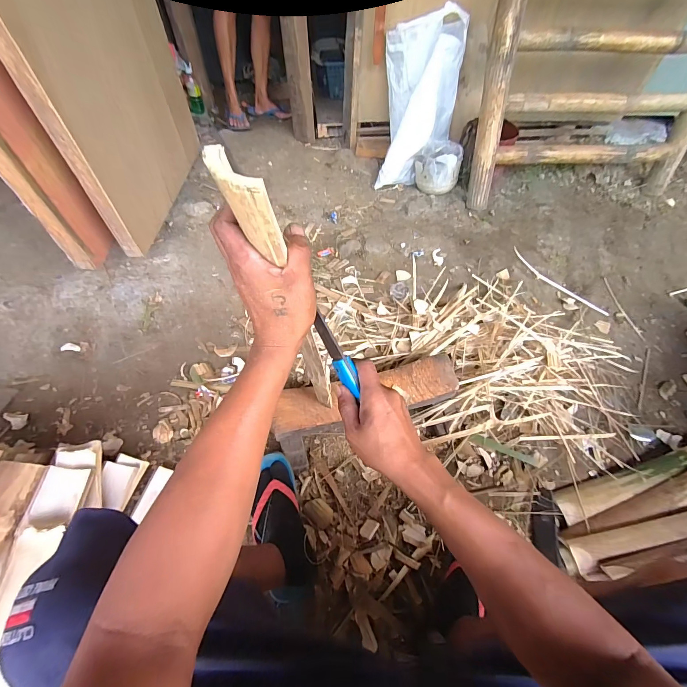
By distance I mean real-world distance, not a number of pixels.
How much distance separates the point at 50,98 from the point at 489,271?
124.2cm

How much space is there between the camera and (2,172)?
75.4cm

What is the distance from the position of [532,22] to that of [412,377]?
149.8 centimetres

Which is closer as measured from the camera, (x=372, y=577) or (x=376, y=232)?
(x=372, y=577)

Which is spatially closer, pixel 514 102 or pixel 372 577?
pixel 372 577

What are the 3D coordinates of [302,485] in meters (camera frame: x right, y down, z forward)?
(-0.091, 0.319, 0.733)

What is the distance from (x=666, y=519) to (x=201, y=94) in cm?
252.9

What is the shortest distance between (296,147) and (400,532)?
5.258 ft

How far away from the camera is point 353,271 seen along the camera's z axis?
1.154 m

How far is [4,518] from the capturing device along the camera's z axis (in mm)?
530

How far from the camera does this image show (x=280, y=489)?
0.678 metres

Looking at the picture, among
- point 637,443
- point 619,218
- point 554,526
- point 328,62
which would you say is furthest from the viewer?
point 328,62

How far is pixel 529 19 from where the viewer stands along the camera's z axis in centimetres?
127.5

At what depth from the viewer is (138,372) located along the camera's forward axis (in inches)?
34.82

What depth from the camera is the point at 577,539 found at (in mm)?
692

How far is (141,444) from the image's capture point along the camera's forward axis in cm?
75.9

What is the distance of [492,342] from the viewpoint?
2.892 ft

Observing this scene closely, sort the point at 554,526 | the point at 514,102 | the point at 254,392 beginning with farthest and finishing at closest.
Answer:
the point at 514,102 > the point at 554,526 > the point at 254,392

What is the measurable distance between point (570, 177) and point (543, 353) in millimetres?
1123

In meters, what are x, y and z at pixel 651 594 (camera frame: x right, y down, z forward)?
(0.348, 0.283, 0.363)

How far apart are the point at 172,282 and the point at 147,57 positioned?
70.6 centimetres

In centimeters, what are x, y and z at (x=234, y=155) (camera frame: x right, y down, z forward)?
(-48.9, -84.3, 150.3)

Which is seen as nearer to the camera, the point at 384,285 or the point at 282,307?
the point at 282,307
